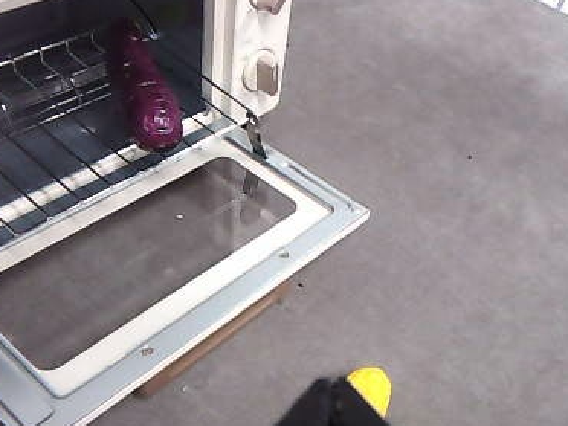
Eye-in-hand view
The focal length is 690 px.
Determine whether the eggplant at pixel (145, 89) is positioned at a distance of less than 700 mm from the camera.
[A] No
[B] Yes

[B]

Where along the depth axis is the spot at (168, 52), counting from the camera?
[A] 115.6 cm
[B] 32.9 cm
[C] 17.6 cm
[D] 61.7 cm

[D]

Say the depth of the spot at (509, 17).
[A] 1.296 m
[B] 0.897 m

[B]

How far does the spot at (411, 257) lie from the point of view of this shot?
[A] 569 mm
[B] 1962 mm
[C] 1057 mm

[A]

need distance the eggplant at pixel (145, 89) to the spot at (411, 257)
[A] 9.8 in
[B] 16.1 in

[A]

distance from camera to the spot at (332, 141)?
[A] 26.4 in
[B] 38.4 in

[A]

